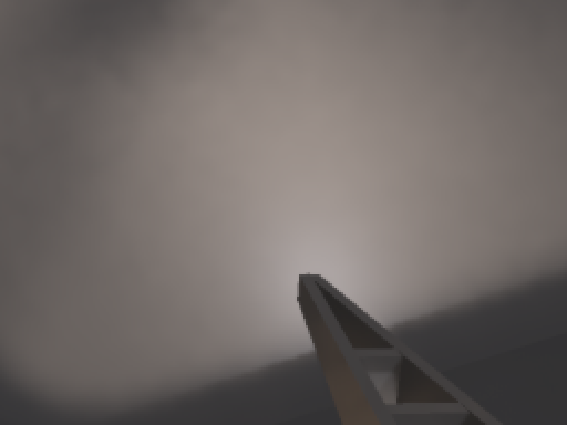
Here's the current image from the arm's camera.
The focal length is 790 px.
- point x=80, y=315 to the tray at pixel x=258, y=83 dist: 9.6 centimetres
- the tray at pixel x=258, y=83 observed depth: 24.0 centimetres
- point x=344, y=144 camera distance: 25.4 centimetres
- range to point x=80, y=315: 25.9 centimetres
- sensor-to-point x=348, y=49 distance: 24.2 centimetres
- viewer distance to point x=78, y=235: 24.8 centimetres
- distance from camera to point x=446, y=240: 27.4 centimetres
